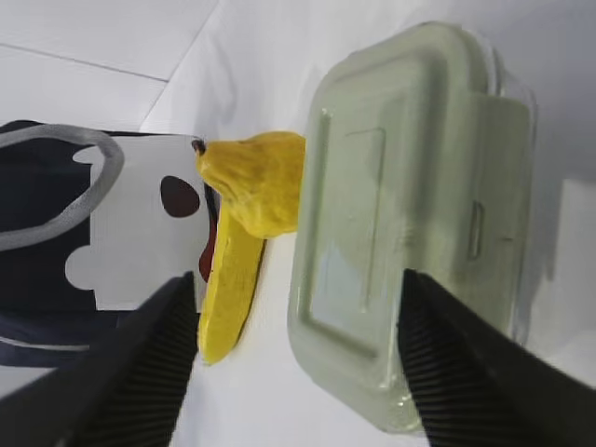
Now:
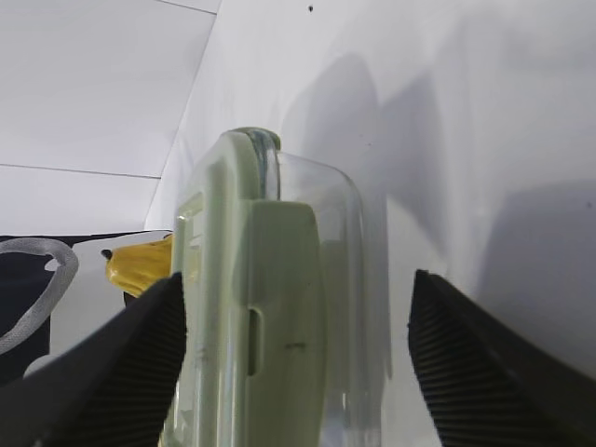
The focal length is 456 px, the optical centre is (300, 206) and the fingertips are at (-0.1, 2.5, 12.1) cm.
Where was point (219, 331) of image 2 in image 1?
[429, 220]
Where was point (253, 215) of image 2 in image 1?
[484, 109]
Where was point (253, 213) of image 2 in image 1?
[485, 107]
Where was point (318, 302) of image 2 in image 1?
[521, 204]
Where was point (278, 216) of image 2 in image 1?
[504, 112]
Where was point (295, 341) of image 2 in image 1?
[508, 235]
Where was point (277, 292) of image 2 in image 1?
[495, 190]
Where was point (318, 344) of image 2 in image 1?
[518, 241]
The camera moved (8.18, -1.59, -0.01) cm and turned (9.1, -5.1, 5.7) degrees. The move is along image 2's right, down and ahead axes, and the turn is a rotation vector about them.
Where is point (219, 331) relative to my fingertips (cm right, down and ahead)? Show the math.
Same point in image 1: (429, 220)
Lens distortion: small
Corrected for the turn = (429, 220) rotated by (-9.1, 5.1, -5.7) degrees = (481, 279)
Parallax in x = 481 − 219 = 262 px
Pixels from centre = 481 − 300 = 181 px
Depth = (focal length × move right − pixels from centre × move ahead) / parallax = (456 × 8.18 − 181 × (-0.01)) / 262 = (3730.08 − (-1.81)) / 262 = 3731.89 / 262 = 14.2 cm
Right of the camera = (x − centre x) × depth / focal length = (219 − 300) × 14.2 / 456 = -2.5 cm
Down from the camera = (y − centre y) × depth / focal length = (331 − 206) × 14.2 / 456 = 3.9 cm
Offset = (right, down, depth) − fingertips = (-2.5, 3.9, 14.2) − (-0.1, 2.5, 12.1) = (-2.4, 1.4, 2.1) cm
If I closed now, would that point be between the fingertips? no
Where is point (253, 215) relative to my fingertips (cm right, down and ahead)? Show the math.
Same point in image 1: (484, 109)
Lens distortion: small
Corrected for the turn = (484, 109) rotated by (-9.1, 5.1, -5.7) degrees = (521, 160)
Parallax in x = 521 − 253 = 268 px
Pixels from centre = 521 − 300 = 221 px
Depth = (focal length × move right − pixels from centre × move ahead) / parallax = (456 × 8.18 − 221 × (-0.01)) / 268 = (3730.08 − (-2.21)) / 268 = 3732.29 / 268 = 13.9 cm
Right of the camera = (x − centre x) × depth / focal length = (253 − 300) × 13.9 / 456 = -1.4 cm
Down from the camera = (y − centre y) × depth / focal length = (215 − 206) × 13.9 / 456 = 0.3 cm
Offset = (right, down, depth) − fingertips = (-1.4, 0.3, 13.9) − (-0.1, 2.5, 12.1) = (-1.3, -2.2, 1.8) cm
If I closed now, would that point be between the fingertips? no
